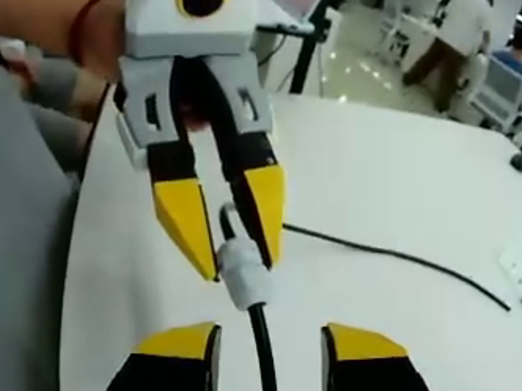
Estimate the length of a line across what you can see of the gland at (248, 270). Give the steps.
Real span ~ 1.8 cm
Edges: (225, 282), (262, 264)
Apparent span = sqrt((262 - 225)**2 + (282 - 264)**2) = 41 px
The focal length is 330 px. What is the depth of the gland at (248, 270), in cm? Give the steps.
Depth = focal length * real span / apparent span = 330 * 1.8 / 41 = 14.5 cm
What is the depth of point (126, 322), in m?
0.245
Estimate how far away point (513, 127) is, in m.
2.380
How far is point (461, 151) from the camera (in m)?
0.714
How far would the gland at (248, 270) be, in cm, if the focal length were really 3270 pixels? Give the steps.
Depth = focal length * real span / apparent span = 3270 * 1.8 / 41 = 143.6 cm
